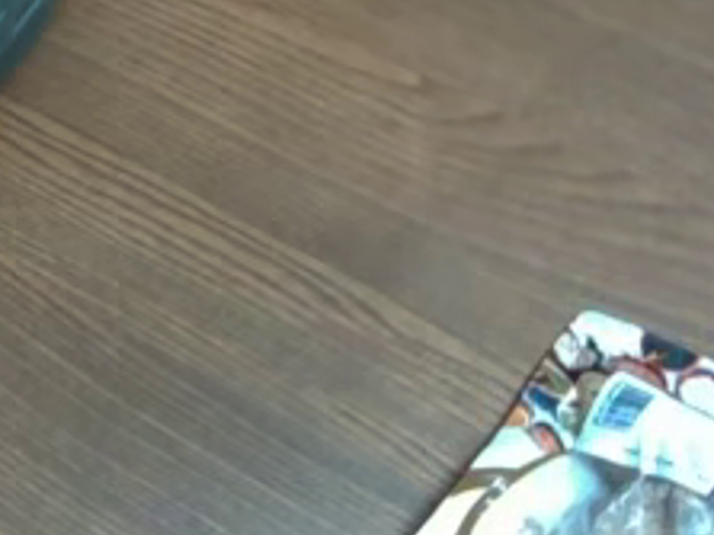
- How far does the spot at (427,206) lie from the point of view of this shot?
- about 464mm
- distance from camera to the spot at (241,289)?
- about 417mm
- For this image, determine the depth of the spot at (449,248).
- about 455mm
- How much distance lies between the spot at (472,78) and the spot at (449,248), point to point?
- about 101mm
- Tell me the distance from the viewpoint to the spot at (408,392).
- about 411mm
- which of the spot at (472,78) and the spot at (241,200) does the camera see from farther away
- the spot at (472,78)
